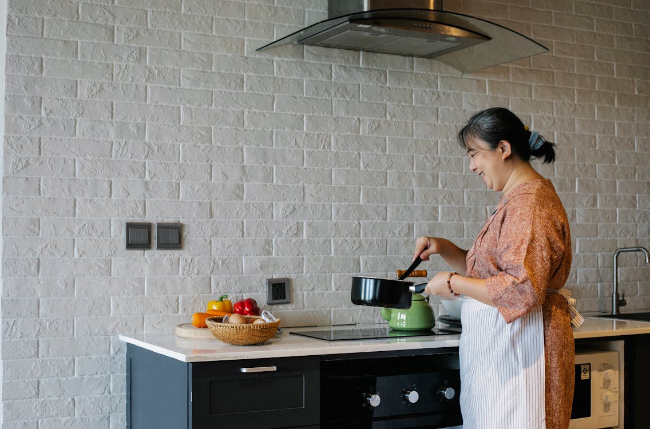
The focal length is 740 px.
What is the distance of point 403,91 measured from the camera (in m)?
3.30

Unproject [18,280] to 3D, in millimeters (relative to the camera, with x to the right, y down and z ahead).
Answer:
(-1090, 235, 2619)

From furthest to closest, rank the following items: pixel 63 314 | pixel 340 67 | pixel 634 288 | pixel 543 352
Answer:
pixel 634 288
pixel 340 67
pixel 63 314
pixel 543 352

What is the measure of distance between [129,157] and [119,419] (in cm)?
98

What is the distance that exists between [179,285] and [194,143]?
1.84 ft

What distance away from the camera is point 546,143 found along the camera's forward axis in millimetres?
2299

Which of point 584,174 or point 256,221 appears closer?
point 256,221

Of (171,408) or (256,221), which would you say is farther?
(256,221)

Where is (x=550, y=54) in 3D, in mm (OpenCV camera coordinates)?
(1105, -788, 3621)

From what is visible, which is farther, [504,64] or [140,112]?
[504,64]

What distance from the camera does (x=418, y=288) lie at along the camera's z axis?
2.38 m

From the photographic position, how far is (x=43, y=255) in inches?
105

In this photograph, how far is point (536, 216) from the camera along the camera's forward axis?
2.14 m

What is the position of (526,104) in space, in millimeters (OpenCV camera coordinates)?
(976, -530, 3568)

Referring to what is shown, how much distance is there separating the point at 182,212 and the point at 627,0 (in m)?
2.58

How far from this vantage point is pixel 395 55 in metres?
3.29

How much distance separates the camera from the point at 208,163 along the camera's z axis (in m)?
2.92

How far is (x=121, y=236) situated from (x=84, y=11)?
2.79 ft

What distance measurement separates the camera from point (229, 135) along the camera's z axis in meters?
2.96

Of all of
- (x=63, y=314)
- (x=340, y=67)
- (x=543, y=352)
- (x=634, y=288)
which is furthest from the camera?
(x=634, y=288)

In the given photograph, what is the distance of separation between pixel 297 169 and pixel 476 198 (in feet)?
2.97

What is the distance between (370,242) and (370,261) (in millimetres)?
80

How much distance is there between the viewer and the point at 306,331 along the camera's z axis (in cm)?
290
